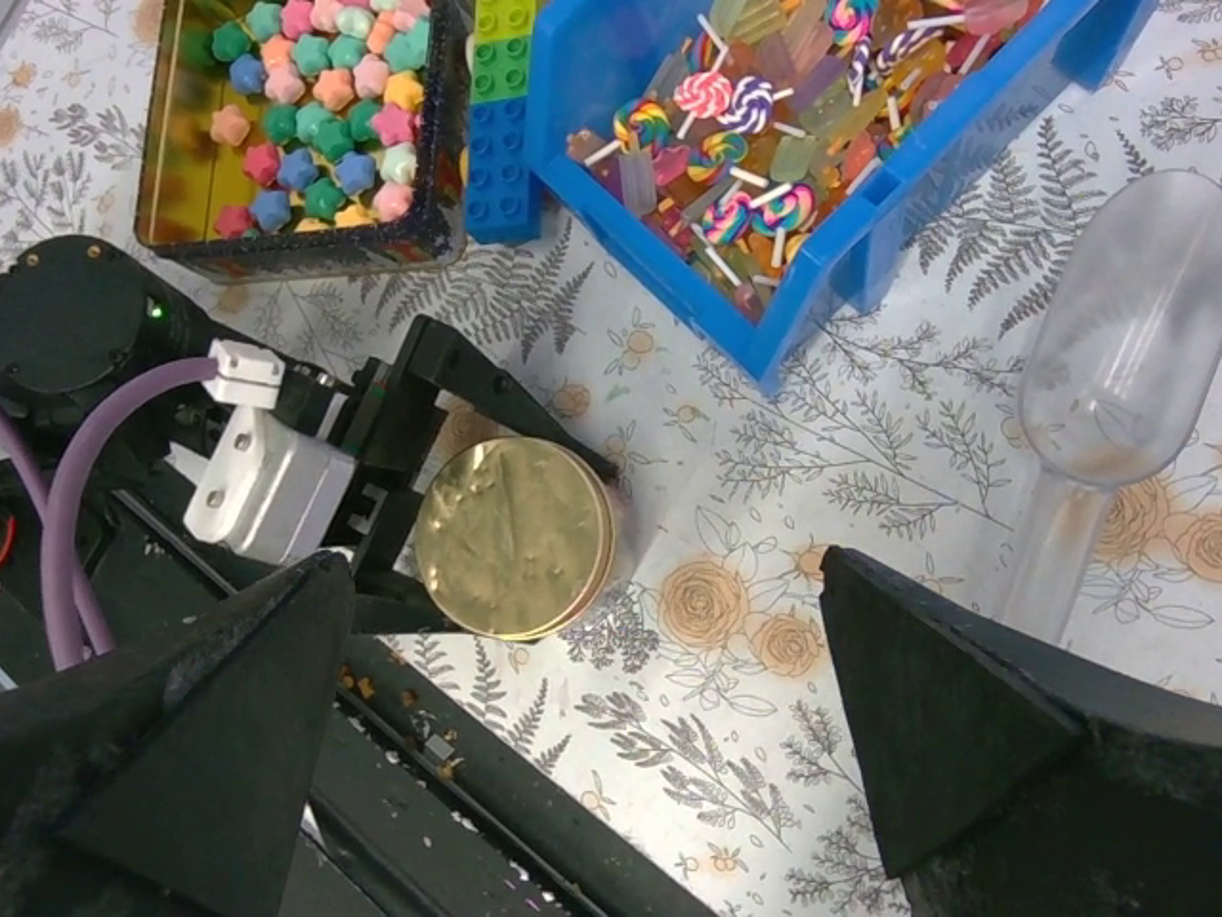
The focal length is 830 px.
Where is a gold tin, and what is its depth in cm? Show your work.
Position in the image: (516, 545)
Edge pixels: (442, 610), (586, 466)
Span in pixels = sqrt((586 - 442)**2 + (610 - 466)**2) = 204 px
Real span ~ 8.4 cm
Distance = focal length * real span / span in pixels = 830 * 8.4 / 204 = 34.2 cm
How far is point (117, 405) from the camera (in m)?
0.26
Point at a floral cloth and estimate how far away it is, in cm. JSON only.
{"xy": [673, 711], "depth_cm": 37.4}
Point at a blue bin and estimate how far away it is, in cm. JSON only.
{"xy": [606, 39], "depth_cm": 33.7}
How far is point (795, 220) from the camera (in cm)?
33.3
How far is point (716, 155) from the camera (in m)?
0.36
